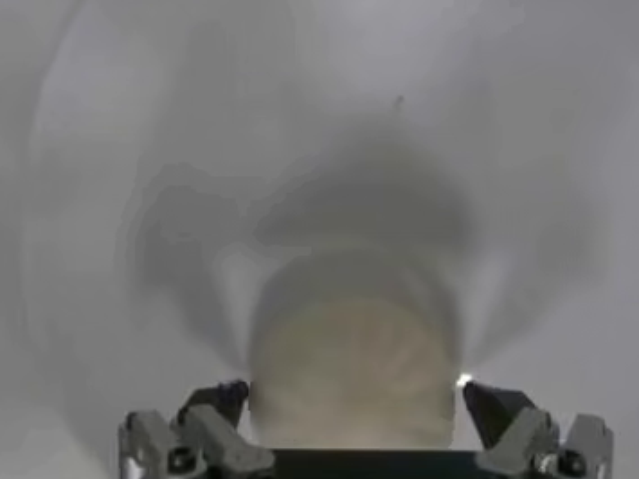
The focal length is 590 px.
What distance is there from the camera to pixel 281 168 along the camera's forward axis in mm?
240

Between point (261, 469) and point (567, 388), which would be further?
point (567, 388)

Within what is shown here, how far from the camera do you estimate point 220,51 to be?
0.763 ft

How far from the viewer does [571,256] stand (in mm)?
243

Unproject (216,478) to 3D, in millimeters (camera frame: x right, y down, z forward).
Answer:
(-27, 64, 156)

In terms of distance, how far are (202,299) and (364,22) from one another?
0.422ft

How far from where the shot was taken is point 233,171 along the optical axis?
0.238 meters

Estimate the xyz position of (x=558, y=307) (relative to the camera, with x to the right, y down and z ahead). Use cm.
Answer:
(10.0, 2.8, 24.3)

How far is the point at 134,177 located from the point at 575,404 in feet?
0.659

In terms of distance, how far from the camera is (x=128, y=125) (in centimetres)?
22.6

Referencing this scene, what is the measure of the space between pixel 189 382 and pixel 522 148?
6.52 inches

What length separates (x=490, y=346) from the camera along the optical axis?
24.2 cm

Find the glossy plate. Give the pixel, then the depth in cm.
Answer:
(611, 193), 24.2 cm

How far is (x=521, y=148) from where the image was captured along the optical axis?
242 mm

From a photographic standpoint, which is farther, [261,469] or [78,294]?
[78,294]

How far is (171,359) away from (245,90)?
4.36 inches

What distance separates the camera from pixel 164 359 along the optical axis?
9.21 inches
